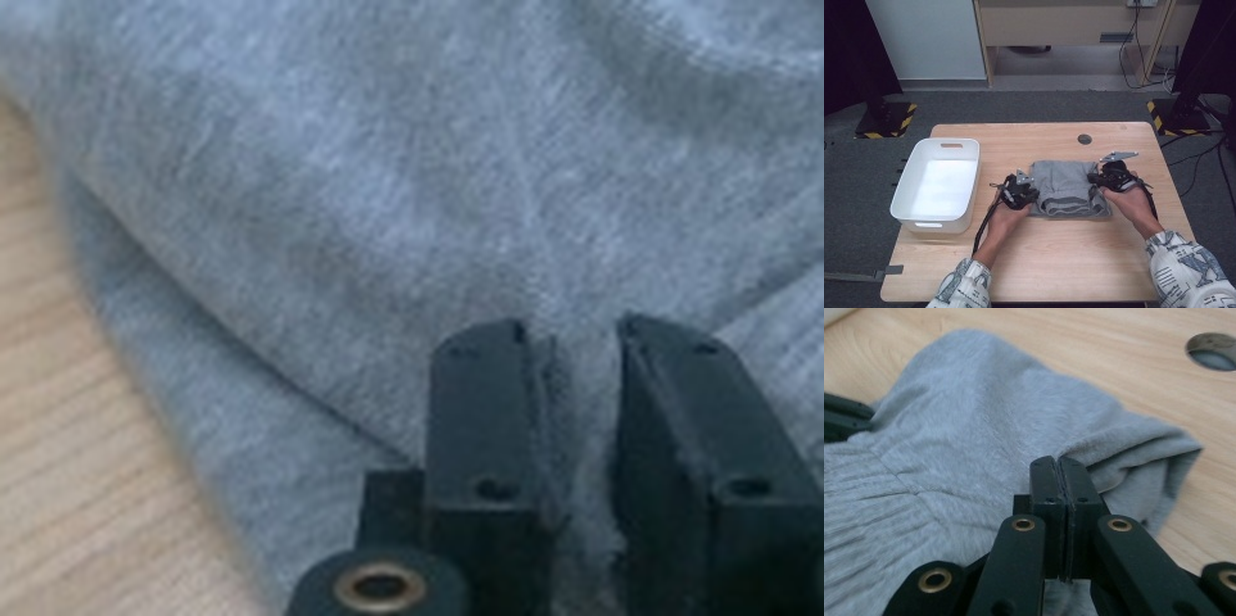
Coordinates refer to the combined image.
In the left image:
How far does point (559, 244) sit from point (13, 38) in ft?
0.218

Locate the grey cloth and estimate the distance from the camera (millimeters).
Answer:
(654, 53), 103 millimeters

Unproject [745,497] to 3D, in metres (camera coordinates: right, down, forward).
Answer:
(0.023, 0.013, 0.075)

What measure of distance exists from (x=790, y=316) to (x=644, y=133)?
2.2 cm

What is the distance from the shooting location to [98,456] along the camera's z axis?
0.122 m

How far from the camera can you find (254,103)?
0.105 m

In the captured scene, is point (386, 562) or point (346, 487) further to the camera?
point (346, 487)

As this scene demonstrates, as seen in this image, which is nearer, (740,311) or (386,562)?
(386,562)

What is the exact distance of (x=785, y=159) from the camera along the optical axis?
9.8cm

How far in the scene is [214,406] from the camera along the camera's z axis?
107 millimetres

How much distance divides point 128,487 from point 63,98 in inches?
1.63

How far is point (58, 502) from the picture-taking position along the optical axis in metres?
0.119

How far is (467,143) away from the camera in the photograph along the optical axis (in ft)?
0.337

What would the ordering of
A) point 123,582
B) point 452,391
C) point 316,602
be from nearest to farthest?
1. point 316,602
2. point 452,391
3. point 123,582

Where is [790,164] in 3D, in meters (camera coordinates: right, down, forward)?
(0.034, -0.013, 0.098)

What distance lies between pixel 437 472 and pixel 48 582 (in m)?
0.057

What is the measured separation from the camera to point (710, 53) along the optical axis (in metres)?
0.101

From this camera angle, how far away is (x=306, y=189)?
0.337 ft
